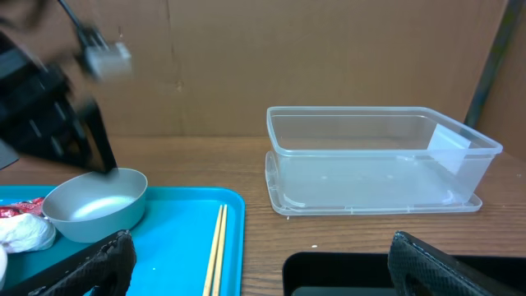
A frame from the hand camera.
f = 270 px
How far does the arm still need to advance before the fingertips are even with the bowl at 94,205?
9.5in
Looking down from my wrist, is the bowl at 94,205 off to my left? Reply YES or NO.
YES
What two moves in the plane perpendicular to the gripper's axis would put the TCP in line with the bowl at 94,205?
left: 9.6in and down: 6.6in
